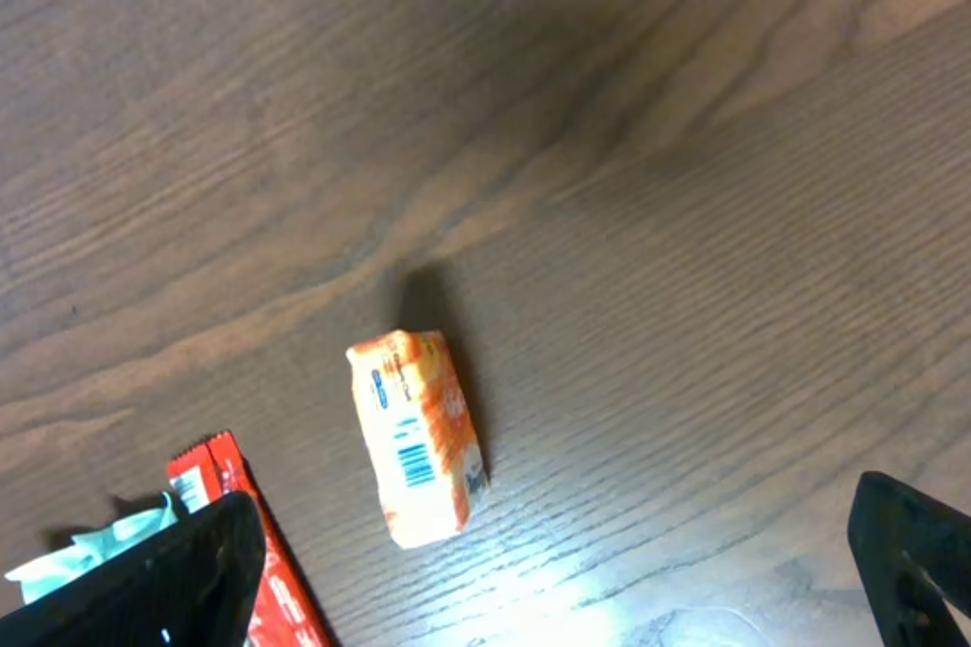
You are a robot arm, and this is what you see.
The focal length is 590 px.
> Sorting detections by x ascending, would the barcode at (186, 484) come before or after an object sitting exactly at the image centre?
Before.
> In the camera image, is it false that the barcode at (186, 484) isn't on the small orange tissue pack at (418, 430)'s left?
Yes.
